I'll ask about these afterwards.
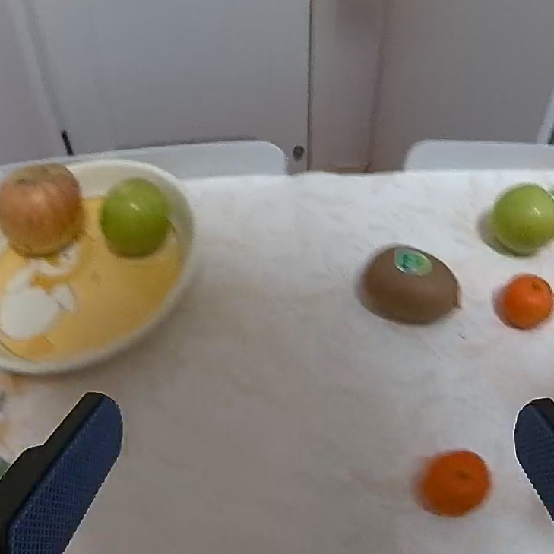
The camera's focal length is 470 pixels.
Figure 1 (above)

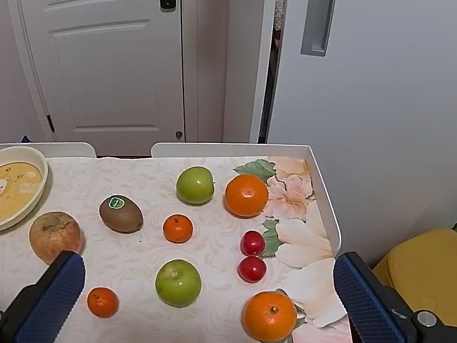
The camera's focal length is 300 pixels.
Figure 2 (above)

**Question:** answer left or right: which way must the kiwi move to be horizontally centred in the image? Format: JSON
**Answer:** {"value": "right"}

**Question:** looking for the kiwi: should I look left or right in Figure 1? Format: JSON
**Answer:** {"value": "right"}

